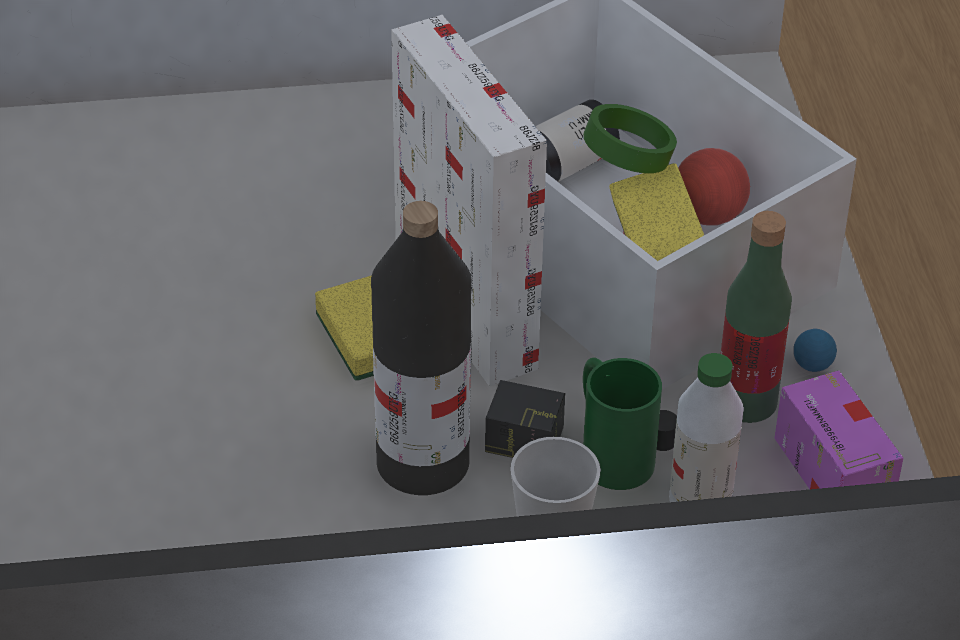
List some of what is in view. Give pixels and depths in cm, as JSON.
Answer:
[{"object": "bottle", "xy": [707, 434], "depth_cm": 207.3}]

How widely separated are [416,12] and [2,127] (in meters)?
0.474

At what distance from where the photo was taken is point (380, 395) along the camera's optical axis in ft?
6.923

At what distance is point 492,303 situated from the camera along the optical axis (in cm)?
219.9

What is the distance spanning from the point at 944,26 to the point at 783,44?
0.966 feet

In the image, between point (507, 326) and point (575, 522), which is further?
point (507, 326)

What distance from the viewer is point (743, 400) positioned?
2.225 meters

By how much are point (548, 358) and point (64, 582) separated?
981mm

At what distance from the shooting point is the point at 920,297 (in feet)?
11.816

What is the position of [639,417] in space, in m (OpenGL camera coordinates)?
(0.145, -0.088, -2.116)

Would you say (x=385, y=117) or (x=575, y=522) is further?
(x=385, y=117)

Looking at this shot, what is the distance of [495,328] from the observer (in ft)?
7.296

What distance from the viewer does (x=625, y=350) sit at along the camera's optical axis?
225.6cm

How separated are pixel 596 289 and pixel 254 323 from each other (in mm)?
351

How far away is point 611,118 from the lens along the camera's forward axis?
2.366 m

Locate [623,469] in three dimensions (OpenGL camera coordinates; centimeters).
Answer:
(13.3, -13.8, -216.0)

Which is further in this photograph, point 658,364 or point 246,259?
point 246,259

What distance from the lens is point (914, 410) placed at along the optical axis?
3426 millimetres
